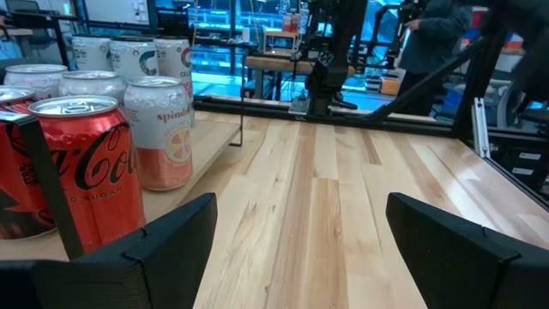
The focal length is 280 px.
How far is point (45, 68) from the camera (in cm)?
30.6
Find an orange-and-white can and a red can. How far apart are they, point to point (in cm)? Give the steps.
Orange-and-white can: at (157, 101), depth ≈ 28.0 cm
Red can: at (84, 124), depth ≈ 19.2 cm
Difference in the image plane ≈ 3.6 cm
Depth difference = 28.0 − 19.2 = 8.8 cm
Distance = √(difference in the image plane² + depth difference²) = √(3.6² + 8.8²) = 9.5 cm
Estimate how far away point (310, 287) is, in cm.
27.4
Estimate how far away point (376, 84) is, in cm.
384.3
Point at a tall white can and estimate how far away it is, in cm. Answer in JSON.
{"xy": [132, 48], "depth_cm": 36.0}
